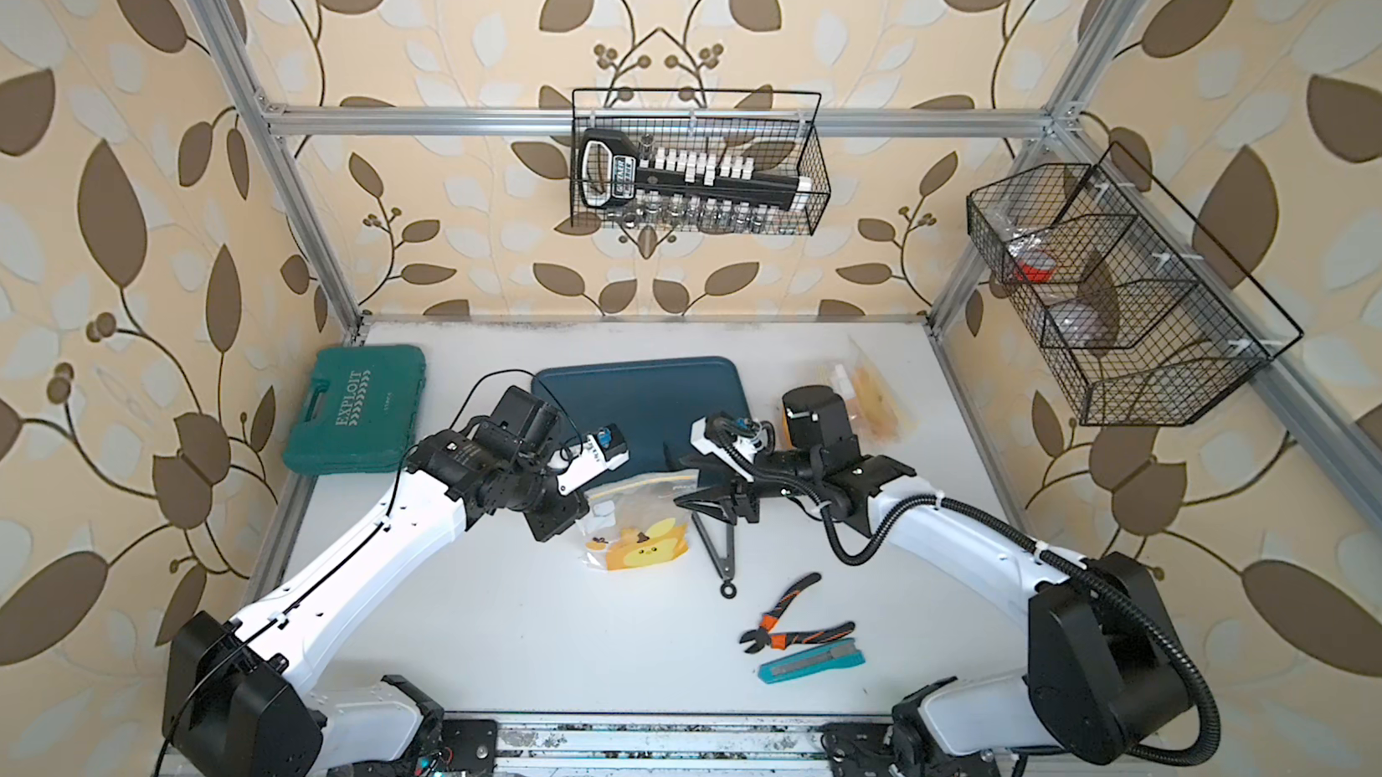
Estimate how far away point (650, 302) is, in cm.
124.1
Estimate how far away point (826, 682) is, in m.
0.81
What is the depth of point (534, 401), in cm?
60.7
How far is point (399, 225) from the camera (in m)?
1.10
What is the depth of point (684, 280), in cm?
119.8
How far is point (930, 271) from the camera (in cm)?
117.6
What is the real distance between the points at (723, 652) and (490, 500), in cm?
45.6
